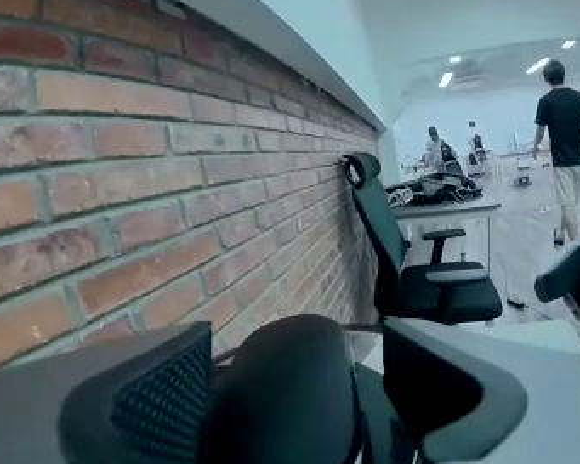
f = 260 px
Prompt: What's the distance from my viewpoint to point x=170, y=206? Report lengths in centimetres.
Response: 35 centimetres.

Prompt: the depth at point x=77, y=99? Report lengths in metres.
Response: 0.23 metres.

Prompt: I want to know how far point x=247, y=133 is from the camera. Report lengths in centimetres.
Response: 53 centimetres.

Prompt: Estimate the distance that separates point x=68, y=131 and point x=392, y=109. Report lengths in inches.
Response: 118 inches.

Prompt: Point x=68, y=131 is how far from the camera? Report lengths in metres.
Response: 0.22 metres.

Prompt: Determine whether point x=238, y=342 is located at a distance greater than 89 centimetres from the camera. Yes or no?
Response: No.

